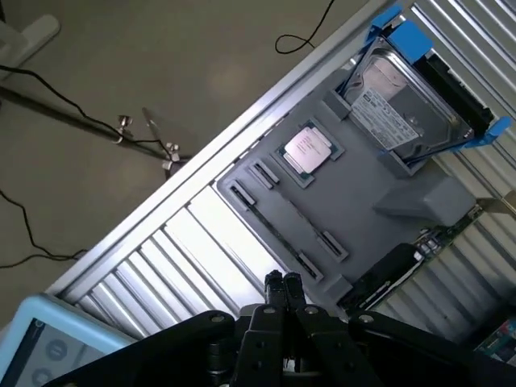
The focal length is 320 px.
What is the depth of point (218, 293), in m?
0.374
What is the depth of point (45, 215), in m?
1.260
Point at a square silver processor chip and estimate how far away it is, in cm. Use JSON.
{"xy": [307, 151], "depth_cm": 35.3}
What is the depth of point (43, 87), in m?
1.274
